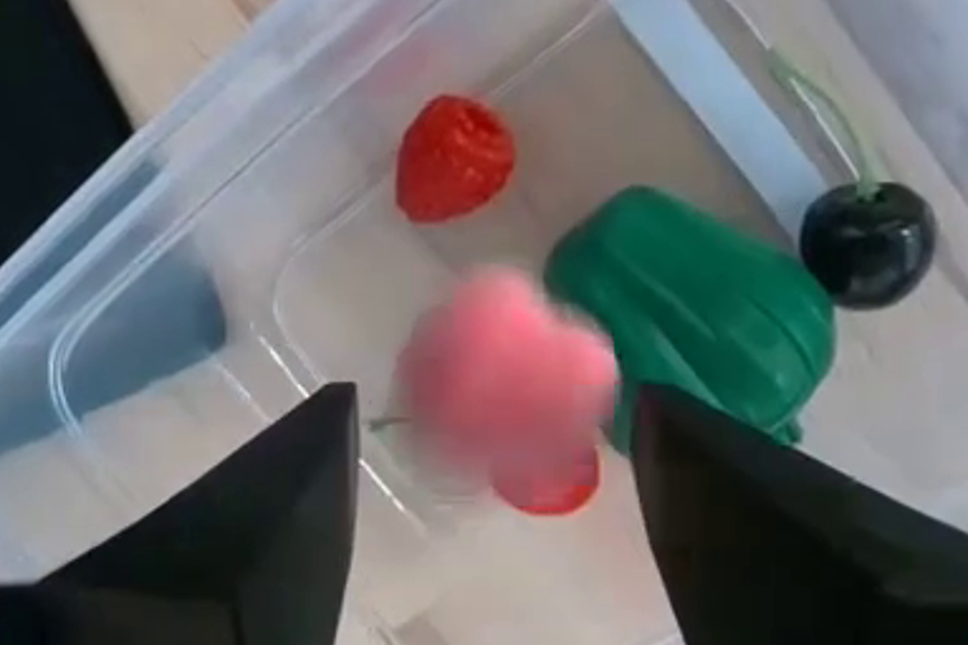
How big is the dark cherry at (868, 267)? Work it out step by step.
Actual size ≈ 2.2 cm
Opposite edges: (868, 196), (868, 309)
Apparent size = 309 - 196 = 113 px
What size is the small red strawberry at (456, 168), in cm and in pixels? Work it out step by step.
Actual size ≈ 2.4 cm
Opposite edges: (456, 97), (456, 216)
Apparent size = 216 - 97 = 119 px
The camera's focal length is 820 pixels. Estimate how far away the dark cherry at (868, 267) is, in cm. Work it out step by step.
Depth = focal length × actual size / apparent size = 820 × 2.2 / 113 = 16.0 cm
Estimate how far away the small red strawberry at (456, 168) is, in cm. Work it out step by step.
Depth = focal length × actual size / apparent size = 820 × 2.4 / 119 = 16.5 cm
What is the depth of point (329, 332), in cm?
20.4
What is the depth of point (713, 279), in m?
0.149
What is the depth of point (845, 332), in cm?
18.1
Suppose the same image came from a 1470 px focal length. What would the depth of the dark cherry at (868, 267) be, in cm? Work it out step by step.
Depth = focal length × actual size / apparent size = 1470 × 2.2 / 113 = 28.6 cm
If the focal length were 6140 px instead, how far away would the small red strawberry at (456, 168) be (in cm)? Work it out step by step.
Depth = focal length × actual size / apparent size = 6140 × 2.4 / 119 = 123.8 cm
